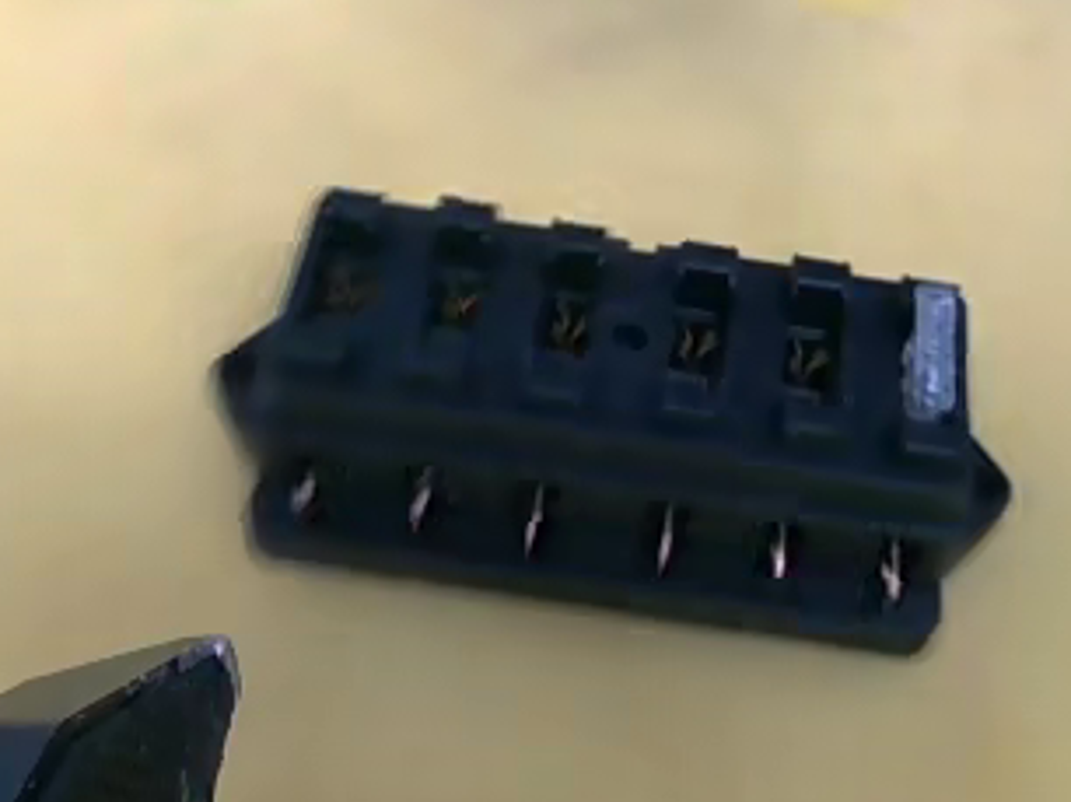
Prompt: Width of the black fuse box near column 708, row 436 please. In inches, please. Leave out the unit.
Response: 1.8

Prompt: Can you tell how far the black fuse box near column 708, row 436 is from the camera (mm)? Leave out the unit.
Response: 162

